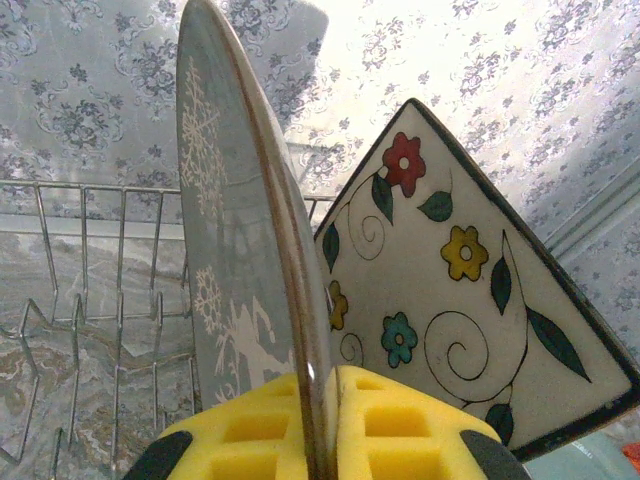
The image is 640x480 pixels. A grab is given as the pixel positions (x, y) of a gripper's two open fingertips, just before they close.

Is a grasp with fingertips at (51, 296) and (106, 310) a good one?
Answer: No

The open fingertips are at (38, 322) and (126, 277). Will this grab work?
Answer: No

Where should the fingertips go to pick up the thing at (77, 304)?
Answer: [[70, 339], [98, 262]]

